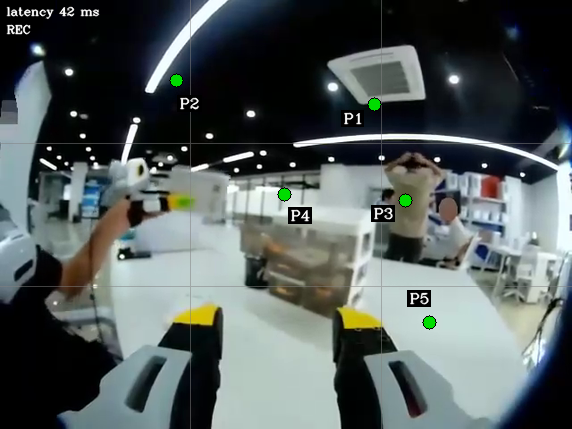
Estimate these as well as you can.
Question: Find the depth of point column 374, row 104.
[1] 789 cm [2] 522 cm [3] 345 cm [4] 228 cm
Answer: 4

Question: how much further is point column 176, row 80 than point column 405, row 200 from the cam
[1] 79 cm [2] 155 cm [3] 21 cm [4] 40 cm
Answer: 4

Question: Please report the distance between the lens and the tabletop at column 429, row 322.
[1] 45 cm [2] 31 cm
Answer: 2

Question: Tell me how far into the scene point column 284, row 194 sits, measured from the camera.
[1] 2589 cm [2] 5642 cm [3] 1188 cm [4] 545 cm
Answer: 4

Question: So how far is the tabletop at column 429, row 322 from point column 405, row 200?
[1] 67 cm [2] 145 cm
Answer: 2

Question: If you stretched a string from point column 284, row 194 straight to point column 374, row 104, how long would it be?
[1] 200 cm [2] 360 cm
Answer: 2

